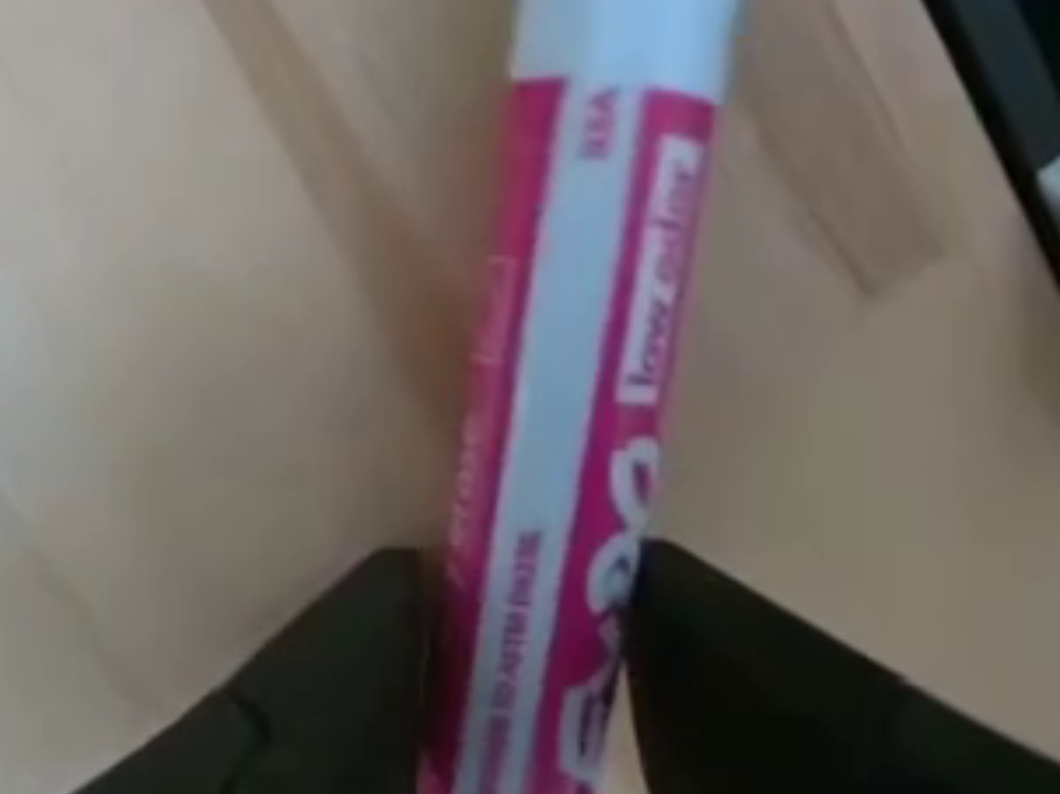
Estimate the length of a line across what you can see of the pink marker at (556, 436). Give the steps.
Physical size ≈ 1.6 cm
Edge pixels: (467, 425), (658, 450)
Size in the image = √((658 − 467)² + (450 − 425)²) = 193 px
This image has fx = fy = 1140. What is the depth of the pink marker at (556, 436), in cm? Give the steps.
Distance from the camera = focal length × physical size ÷ size in the image = 1140 × 1.6 ÷ 193 = 9.5 cm
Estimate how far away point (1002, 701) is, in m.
0.119
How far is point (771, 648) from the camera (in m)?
0.081
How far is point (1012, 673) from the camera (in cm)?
11.9
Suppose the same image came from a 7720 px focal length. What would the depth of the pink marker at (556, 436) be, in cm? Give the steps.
Distance from the camera = focal length × physical size ÷ size in the image = 7720 × 1.6 ÷ 193 = 64.0 cm
